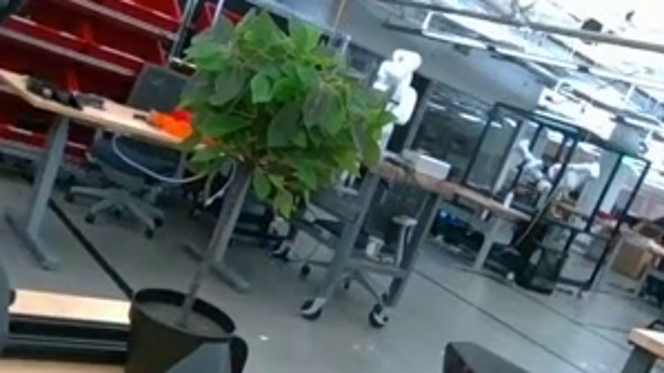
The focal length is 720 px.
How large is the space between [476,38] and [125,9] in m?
2.749

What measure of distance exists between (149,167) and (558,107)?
3.311 m

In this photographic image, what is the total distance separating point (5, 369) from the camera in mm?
681

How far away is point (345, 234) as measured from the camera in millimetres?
4031

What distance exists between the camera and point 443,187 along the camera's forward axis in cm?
415.4

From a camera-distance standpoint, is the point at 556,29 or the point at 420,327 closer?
the point at 420,327

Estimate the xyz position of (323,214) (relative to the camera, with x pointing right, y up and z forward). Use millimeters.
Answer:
(-67, -179, 4539)

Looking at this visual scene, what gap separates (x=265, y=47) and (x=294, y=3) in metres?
5.282

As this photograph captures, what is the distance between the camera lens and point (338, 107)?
0.655 m

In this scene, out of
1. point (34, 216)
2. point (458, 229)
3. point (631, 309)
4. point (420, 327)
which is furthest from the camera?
point (458, 229)

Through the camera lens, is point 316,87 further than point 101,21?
No

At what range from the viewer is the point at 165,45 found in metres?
4.525

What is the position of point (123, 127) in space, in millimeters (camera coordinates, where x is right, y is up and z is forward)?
(-974, 273, 3308)

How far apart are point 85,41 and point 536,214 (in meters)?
3.434

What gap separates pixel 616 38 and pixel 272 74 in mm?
5315

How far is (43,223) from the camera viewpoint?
365.9 cm

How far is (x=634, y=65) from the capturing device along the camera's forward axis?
18.221 ft

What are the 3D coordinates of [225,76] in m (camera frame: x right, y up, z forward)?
(-0.096, 0.097, 0.644)

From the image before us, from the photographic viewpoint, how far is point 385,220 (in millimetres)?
4298

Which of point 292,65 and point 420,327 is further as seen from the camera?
point 420,327

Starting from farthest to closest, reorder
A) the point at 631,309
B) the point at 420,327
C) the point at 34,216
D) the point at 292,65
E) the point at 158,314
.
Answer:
the point at 631,309
the point at 420,327
the point at 34,216
the point at 158,314
the point at 292,65

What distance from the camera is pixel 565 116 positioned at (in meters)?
5.799

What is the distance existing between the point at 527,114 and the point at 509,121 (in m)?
0.133
